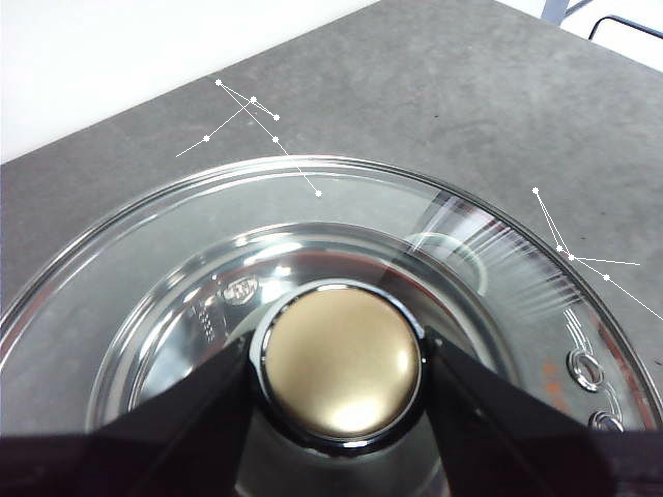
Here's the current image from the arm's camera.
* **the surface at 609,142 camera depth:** 62.8 cm.
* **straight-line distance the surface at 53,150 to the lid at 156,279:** 49.7 cm.
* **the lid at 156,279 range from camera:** 18.6 cm.
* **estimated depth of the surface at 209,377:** 10.0 cm.
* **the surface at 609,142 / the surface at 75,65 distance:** 67.3 cm.
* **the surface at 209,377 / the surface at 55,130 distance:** 59.7 cm.
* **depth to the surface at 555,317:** 18.1 cm.
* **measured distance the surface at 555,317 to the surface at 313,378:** 11.7 cm.
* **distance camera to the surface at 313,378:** 10.4 cm.
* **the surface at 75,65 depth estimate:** 54.7 cm.
